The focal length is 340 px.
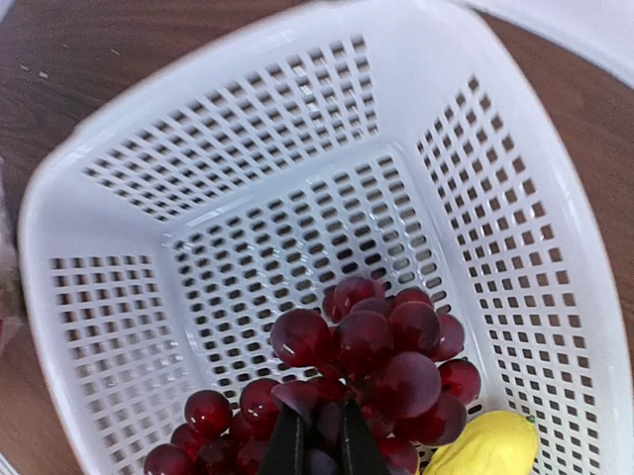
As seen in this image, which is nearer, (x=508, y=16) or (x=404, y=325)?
(x=404, y=325)

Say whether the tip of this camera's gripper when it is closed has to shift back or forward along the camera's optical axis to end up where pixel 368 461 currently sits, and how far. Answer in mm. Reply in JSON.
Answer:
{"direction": "back", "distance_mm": 32}

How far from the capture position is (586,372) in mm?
111

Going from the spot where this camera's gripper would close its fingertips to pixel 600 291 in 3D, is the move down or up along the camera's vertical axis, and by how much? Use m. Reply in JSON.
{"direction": "up", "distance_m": 0.032}

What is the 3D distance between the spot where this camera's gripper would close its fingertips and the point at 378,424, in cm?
1.7

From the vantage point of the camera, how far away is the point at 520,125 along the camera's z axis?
11.6cm

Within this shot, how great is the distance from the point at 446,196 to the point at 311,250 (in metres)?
0.092

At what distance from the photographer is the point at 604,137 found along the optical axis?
0.661 feet

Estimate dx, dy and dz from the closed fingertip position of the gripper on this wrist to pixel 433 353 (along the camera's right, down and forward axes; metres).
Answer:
(0.040, -0.011, 0.023)

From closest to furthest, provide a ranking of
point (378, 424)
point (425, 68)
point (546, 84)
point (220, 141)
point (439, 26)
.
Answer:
1. point (378, 424)
2. point (439, 26)
3. point (425, 68)
4. point (220, 141)
5. point (546, 84)

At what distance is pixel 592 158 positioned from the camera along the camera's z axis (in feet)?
0.661

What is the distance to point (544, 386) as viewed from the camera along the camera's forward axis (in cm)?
14.2

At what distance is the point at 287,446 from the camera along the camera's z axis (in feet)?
0.218

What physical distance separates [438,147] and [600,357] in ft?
0.455

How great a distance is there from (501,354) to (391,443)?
12.1 centimetres

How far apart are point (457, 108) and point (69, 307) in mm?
231

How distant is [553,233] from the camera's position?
11.8 centimetres

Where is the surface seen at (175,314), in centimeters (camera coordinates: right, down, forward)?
(-10.4, 5.6, 22.0)

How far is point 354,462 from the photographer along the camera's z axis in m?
0.060

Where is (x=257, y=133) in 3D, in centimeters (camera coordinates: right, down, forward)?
(-3.5, -5.6, 17.6)

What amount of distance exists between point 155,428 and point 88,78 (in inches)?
13.45

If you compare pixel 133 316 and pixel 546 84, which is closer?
pixel 133 316

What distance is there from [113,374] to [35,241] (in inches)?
3.47

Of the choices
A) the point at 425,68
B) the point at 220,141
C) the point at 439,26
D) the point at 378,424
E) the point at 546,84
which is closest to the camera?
the point at 378,424

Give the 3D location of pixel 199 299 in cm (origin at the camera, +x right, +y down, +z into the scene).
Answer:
(-8.6, 4.5, 22.4)

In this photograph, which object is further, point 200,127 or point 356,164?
point 356,164

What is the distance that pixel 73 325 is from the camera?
146 millimetres
